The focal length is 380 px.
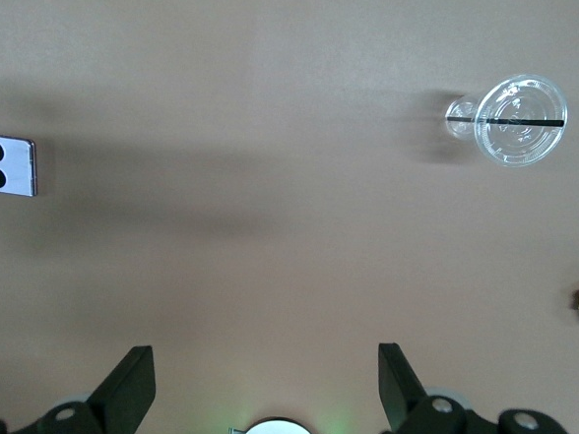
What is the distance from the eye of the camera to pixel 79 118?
1.816ft

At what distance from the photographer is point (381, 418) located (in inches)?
26.90

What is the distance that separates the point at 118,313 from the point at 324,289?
34.8 cm

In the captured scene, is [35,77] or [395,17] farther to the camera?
[35,77]

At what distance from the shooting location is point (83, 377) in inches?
26.82

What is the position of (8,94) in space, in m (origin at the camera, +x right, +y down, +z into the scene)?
(-0.408, -0.177, 0.548)

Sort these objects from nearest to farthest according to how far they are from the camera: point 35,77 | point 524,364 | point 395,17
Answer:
point 395,17, point 35,77, point 524,364

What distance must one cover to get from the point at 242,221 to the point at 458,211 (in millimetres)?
328

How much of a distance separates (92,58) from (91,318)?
41.6 centimetres

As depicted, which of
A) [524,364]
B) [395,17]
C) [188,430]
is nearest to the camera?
[395,17]

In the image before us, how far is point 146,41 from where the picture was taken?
1.709 feet

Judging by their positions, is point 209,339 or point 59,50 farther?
point 209,339

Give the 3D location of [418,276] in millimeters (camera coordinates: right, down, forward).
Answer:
(204, 94, 604)

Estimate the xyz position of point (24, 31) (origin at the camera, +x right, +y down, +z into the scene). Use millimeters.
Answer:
(-368, -257, 523)

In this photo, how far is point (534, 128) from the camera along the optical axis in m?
0.402

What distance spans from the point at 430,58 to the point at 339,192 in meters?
0.223

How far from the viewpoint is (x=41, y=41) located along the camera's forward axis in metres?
0.526

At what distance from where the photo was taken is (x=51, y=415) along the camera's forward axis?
10.4cm

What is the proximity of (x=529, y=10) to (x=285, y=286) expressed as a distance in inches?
20.42

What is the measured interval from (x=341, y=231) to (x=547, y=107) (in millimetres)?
306

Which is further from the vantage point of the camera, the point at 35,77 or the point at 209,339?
the point at 209,339

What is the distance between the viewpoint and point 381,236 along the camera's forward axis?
0.588 meters

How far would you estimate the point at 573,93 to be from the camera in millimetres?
520
